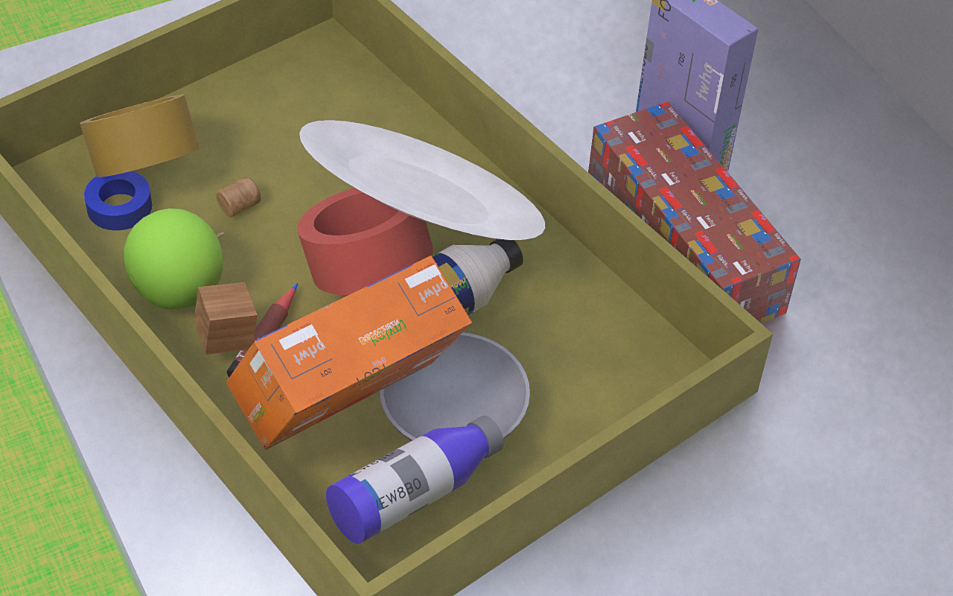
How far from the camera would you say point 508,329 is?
4.728ft

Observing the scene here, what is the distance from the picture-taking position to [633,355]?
4.684 ft

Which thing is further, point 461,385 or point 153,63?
point 153,63

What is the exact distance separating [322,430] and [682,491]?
290mm

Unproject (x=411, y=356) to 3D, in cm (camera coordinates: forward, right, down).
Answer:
(127.6, -4.9, 4.4)

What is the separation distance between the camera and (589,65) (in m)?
1.668

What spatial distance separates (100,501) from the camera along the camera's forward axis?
1319 mm

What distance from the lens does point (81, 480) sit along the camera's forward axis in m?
2.235

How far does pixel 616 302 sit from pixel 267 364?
0.365 metres

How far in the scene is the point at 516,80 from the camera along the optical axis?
164.9 centimetres

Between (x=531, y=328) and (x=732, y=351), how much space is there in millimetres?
185

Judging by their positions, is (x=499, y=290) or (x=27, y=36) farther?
(x=27, y=36)

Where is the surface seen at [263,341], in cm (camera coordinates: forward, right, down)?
(122.7, -15.3, 3.1)

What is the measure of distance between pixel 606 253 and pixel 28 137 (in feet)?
1.732

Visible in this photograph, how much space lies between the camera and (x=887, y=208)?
1.556 metres

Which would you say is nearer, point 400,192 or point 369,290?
point 369,290

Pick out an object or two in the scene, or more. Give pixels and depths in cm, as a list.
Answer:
- box [698,68]: 148.1 cm
- bowl [460,390]: 139.2 cm

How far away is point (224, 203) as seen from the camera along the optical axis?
1.503m
